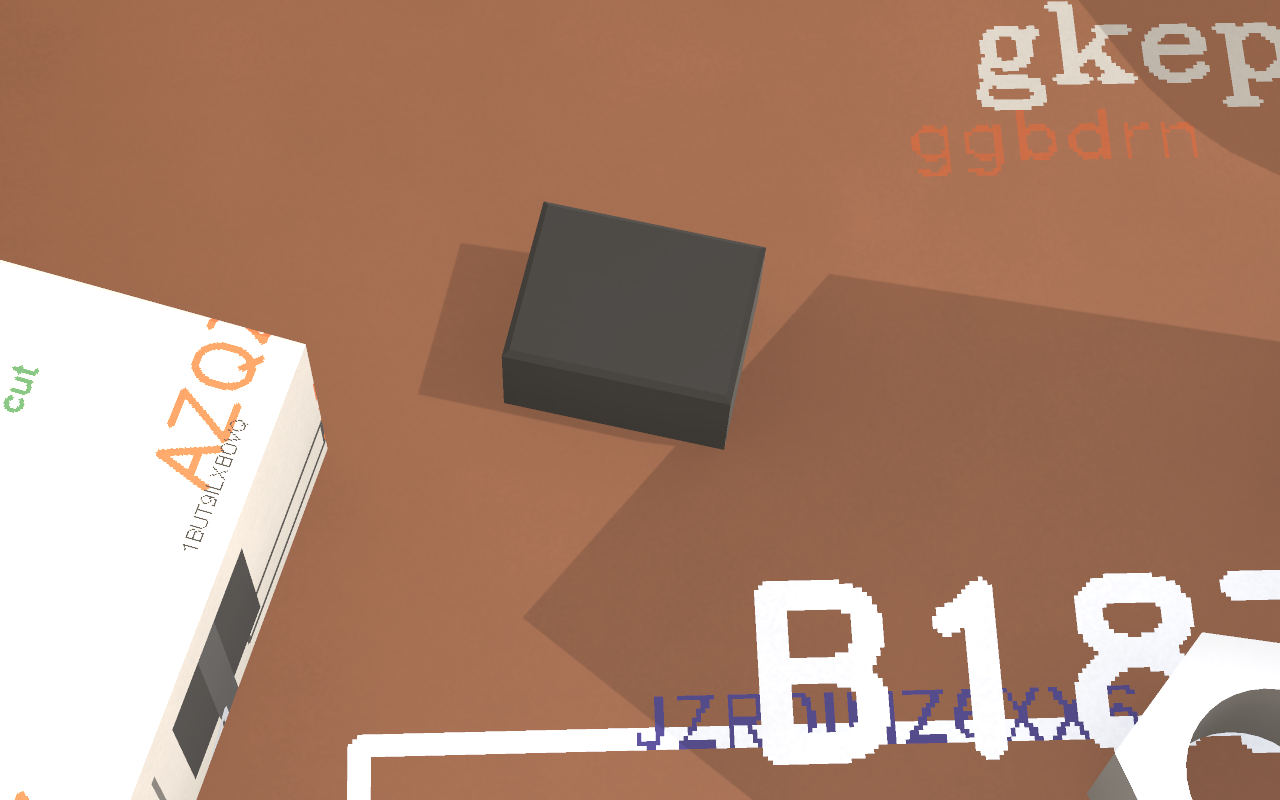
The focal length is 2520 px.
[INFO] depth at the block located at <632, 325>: 37 centimeters
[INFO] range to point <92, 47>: 41 centimeters
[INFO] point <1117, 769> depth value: 35 centimeters
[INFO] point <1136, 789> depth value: 34 centimeters
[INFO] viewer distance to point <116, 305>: 35 centimeters
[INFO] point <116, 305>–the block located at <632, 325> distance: 7 centimeters
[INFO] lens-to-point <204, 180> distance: 40 centimeters
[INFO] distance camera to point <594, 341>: 37 centimeters
